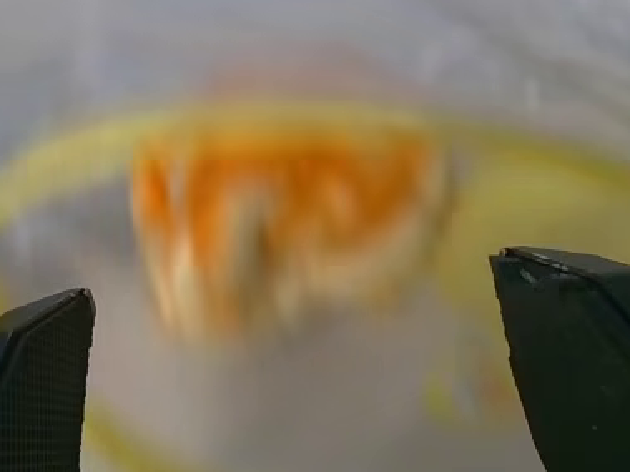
Q: Please compare the spot at (x=37, y=353) and the spot at (x=225, y=356) and say which is nearer to the camera. Use a full sentence.
A: Of the spot at (x=37, y=353) and the spot at (x=225, y=356), the lower depth value goes to the spot at (x=37, y=353).
Q: Please compare the spot at (x=559, y=273) and the spot at (x=97, y=245) and say which is nearer to the camera. Use a full sentence.
A: Of the spot at (x=559, y=273) and the spot at (x=97, y=245), the lower depth value goes to the spot at (x=559, y=273).
Q: Say the depth of the spot at (x=394, y=218). Use m. Use a full sentence.
A: In this image, the depth of the spot at (x=394, y=218) is roughly 0.178 metres.
Q: Quick sanity check: the spot at (x=225, y=313) more than 0.071 metres out from the camera? (yes/no)
A: yes
Q: How far does the camera sit from the spot at (x=225, y=221)? Use m. Use a full sentence.
A: The spot at (x=225, y=221) has a depth from the camera of 0.185 metres.
